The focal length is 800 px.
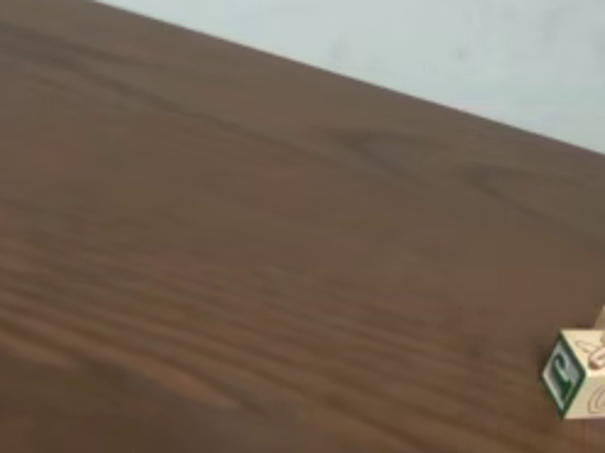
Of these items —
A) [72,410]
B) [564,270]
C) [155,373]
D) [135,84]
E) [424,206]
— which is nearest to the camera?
[72,410]

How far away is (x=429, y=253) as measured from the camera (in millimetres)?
435

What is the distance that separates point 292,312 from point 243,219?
7.4 cm

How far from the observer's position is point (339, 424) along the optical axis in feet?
1.054

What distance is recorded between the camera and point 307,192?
460 millimetres

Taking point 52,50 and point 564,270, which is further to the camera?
point 52,50

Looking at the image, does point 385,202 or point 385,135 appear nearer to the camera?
point 385,202

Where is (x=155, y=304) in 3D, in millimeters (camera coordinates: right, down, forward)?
(-61, 34, 361)

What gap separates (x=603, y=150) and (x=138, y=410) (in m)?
0.426

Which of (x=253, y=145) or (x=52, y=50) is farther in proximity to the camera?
(x=52, y=50)

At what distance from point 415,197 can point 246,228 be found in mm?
114

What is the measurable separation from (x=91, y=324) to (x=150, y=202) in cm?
9.6

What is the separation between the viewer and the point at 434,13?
0.569 m

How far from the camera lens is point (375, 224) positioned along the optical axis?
0.448 m

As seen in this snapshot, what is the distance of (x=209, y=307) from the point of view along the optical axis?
14.45 inches

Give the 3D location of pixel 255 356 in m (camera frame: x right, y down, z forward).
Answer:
(-0.018, 0.055, 0.345)

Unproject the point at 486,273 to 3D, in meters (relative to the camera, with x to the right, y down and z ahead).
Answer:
(0.102, 0.026, 0.429)

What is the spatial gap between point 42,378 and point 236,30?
0.357 metres

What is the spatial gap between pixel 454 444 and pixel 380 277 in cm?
10.9

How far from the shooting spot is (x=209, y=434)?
0.308 metres

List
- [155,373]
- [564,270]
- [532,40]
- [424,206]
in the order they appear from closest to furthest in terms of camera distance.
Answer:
[155,373]
[564,270]
[424,206]
[532,40]

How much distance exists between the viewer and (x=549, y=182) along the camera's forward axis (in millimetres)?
533

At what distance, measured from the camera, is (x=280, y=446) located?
30.7 centimetres
